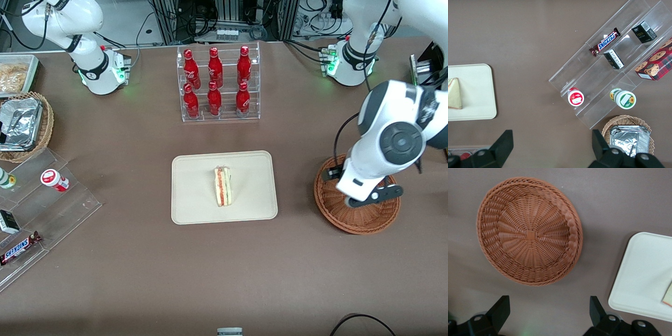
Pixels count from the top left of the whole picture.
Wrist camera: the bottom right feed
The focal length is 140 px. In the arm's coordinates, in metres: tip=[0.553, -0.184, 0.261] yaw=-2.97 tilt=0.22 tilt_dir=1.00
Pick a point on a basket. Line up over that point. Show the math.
Basket: at (530, 234)
Spot straight below the gripper: (568, 245)
Gap right in the picture ≈ -0.111 m
Gap up in the picture ≈ 0.028 m
Picture right, in the arm's axes = (cos(yaw), sin(yaw)) = (cos(-2.97), sin(-2.97)) = (-0.985, -0.171)
Picture up, in the arm's axes = (-sin(yaw), cos(yaw)) = (0.171, -0.985)
Move = gap right × picture right + gap up × picture up = -0.111 × (-0.985, -0.171) + 0.028 × (0.171, -0.985) = (0.114, -0.009) m
Goal = tip + move = (0.553, -0.184) + (0.114, -0.009) = (0.667, -0.193) m
Distance to move = √(0.114² + (-0.009)²) = 0.114 m
Lined up already (within 0.02 m)? 0.114 ≥ 0.02, so no
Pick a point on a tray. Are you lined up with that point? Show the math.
Tray: at (644, 273)
Spot straight below the gripper: (568, 245)
Gap right in the picture ≈ 0.226 m
Gap up in the picture ≈ -0.087 m
Picture right, in the arm's axes = (cos(yaw), sin(yaw)) = (cos(-2.97), sin(-2.97)) = (-0.985, -0.171)
Picture up, in the arm's axes = (-sin(yaw), cos(yaw)) = (0.171, -0.985)
Move = gap right × picture right + gap up × picture up = 0.226 × (-0.985, -0.171) + (-0.087) × (0.171, -0.985) = (-0.237, 0.047) m
Goal = tip + move = (0.553, -0.184) + (-0.237, 0.047) = (0.316, -0.137) m
Distance to move = √((-0.237)² + 0.047²) = 0.242 m
Lined up (within 0.02 m)? 0.242 ≥ 0.02, so no
